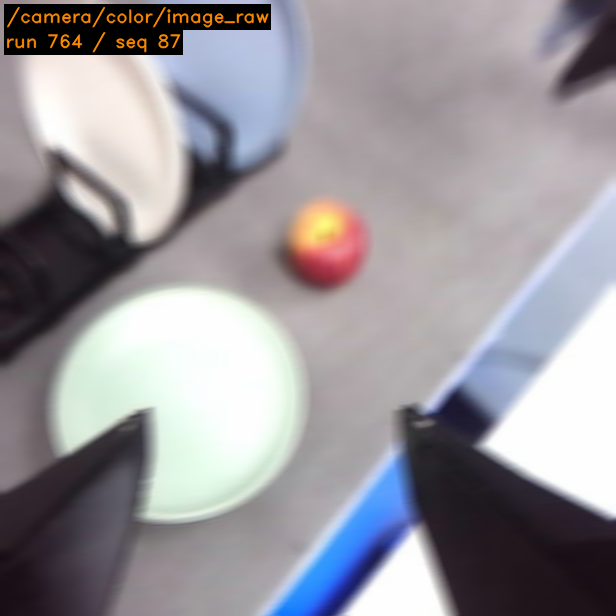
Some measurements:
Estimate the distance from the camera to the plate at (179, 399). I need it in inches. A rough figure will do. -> 20 inches
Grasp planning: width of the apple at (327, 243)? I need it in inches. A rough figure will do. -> 3 inches
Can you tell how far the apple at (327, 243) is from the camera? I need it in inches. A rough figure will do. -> 21 inches
